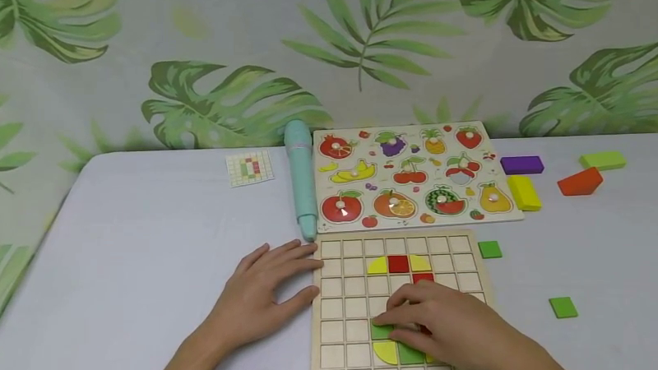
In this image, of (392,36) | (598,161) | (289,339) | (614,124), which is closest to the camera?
(289,339)

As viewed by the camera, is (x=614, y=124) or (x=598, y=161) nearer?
(x=598, y=161)

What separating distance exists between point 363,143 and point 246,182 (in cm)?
20.3

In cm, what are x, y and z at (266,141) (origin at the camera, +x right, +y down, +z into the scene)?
(-10.4, -8.2, 67.1)

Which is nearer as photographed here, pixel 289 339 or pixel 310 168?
pixel 289 339

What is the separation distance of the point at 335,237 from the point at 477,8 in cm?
37.9

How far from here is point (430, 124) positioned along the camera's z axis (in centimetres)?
68.3

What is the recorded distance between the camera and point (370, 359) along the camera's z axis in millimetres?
450

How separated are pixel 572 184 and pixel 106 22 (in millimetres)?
676

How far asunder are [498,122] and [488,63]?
142 mm

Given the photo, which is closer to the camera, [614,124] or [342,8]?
[342,8]

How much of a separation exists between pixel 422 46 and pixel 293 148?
25.2cm

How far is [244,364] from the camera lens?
0.448 m

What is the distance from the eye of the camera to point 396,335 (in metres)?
0.448

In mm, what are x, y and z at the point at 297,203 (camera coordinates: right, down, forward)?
(-43, 29, 570)

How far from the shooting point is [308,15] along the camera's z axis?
1.593ft

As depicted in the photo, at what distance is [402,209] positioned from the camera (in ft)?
1.887

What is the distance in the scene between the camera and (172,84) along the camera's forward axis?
0.577 m

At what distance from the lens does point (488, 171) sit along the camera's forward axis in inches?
23.98

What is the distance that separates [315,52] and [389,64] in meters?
0.110

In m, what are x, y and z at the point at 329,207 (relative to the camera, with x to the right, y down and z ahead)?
(0.001, 0.036, 0.586)

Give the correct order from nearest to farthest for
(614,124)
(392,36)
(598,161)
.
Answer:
(392,36), (598,161), (614,124)

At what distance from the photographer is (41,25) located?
486 mm
